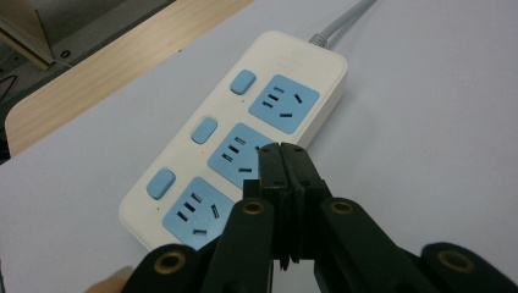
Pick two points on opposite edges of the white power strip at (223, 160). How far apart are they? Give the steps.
Physical size ≈ 16.3 cm
Edges: (148, 248), (320, 48)
Size in pixels = √((320 − 148)² + (248 − 48)²) = 264 px
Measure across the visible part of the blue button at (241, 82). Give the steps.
Physical size ≈ 1.8 cm
Edges: (233, 91), (252, 72)
Size in pixels = √((252 − 233)² + (91 − 72)²) = 27 px
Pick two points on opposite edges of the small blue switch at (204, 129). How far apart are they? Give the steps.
Physical size ≈ 1.8 cm
Edges: (195, 141), (213, 120)
Size in pixels = √((213 − 195)² + (141 − 120)²) = 28 px
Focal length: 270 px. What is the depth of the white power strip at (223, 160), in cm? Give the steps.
Depth = focal length × physical size ÷ size in pixels = 270 × 16.3 ÷ 264 = 16.7 cm
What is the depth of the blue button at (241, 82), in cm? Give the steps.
Depth = focal length × physical size ÷ size in pixels = 270 × 1.8 ÷ 27 = 18.0 cm
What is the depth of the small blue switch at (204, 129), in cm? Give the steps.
Depth = focal length × physical size ÷ size in pixels = 270 × 1.8 ÷ 28 = 17.4 cm
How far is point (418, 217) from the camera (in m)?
0.152
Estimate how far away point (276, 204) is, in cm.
8.0
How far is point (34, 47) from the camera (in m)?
1.343
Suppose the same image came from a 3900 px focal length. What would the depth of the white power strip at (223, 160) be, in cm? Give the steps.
Depth = focal length × physical size ÷ size in pixels = 3900 × 16.3 ÷ 264 = 240.8 cm
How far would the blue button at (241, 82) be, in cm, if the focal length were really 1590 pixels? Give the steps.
Depth = focal length × physical size ÷ size in pixels = 1590 × 1.8 ÷ 27 = 106.0 cm
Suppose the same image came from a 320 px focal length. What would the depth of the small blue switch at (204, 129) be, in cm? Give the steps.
Depth = focal length × physical size ÷ size in pixels = 320 × 1.8 ÷ 28 = 20.6 cm
